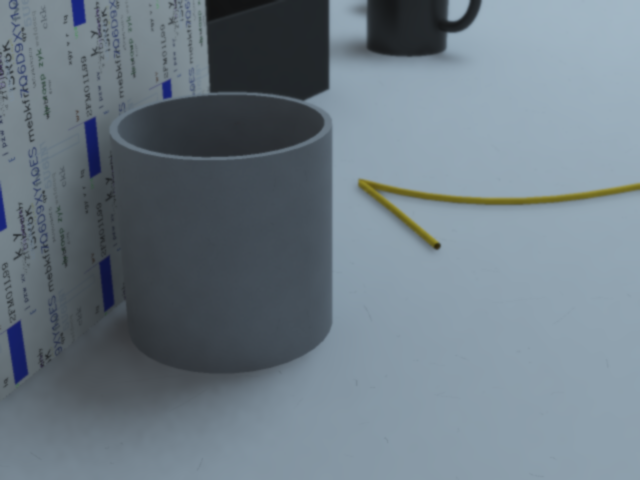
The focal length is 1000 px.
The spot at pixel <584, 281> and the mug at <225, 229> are 18.2 centimeters apart.
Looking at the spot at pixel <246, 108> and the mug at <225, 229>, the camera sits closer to the mug at <225, 229>.
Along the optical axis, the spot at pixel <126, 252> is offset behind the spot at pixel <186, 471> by 5.8 centimeters.
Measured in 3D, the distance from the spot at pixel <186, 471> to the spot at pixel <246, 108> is 16.4 centimeters.
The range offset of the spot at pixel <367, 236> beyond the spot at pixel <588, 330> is 8.8 centimeters.
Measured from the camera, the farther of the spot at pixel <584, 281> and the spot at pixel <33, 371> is the spot at pixel <584, 281>.
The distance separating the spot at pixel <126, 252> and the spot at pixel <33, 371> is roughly 5.7 centimeters.
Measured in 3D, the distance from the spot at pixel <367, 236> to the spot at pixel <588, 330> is 13.0 centimeters.
